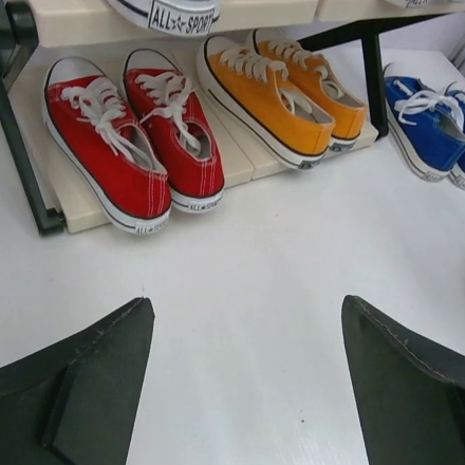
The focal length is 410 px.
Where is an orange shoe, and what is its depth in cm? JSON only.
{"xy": [250, 85], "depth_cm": 52.1}
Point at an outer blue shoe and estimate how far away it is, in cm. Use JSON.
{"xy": [424, 118], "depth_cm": 62.3}
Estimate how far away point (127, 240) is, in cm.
44.0
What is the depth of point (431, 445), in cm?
7.6
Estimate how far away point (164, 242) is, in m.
0.451
